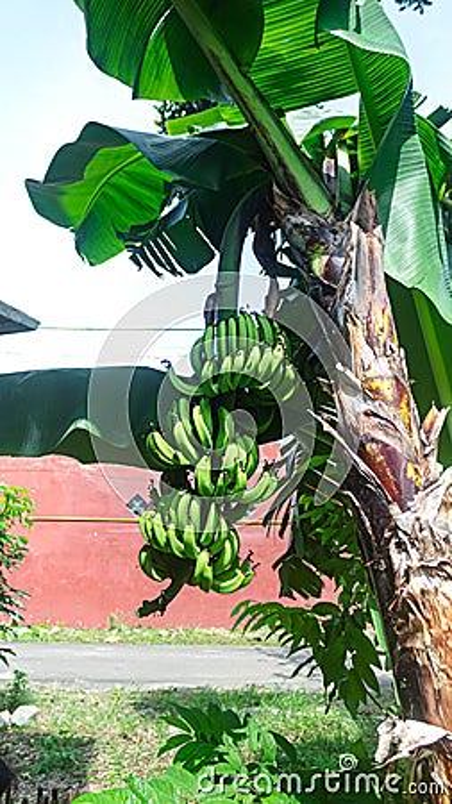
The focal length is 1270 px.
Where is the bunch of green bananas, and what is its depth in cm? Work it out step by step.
Position in the image: (215, 460)
Endpoints: (161, 610), (254, 313)
Apparent size = √((254 − 161)² + (610 − 313)²) = 311 px
Actual size ≈ 77.9 cm
Distance from the camera = focal length × actual size / apparent size = 1270 × 77.9 / 311 = 318.1 cm
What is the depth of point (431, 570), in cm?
295.8
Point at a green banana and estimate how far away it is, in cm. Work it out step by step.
Position in the image: (202, 426)
Endpoints: (197, 404), (208, 449)
Apparent size = √((208 − 197)² + (449 − 404)²) = 46 px
Actual size ≈ 11.3 cm
Distance from the camera = focal length × actual size / apparent size = 1270 × 11.3 / 46 = 312.0 cm
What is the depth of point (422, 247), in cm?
325.6
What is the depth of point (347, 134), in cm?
388.3
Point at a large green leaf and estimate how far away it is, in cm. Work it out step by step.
Position in the image: (134, 186)
Endpoints: (33, 202), (261, 168)
Apparent size = √((261 − 33)² + (202 − 168)²) = 231 px
Actual size ≈ 71.2 cm
Distance from the camera = focal length × actual size / apparent size = 1270 × 71.2 / 231 = 391.4 cm
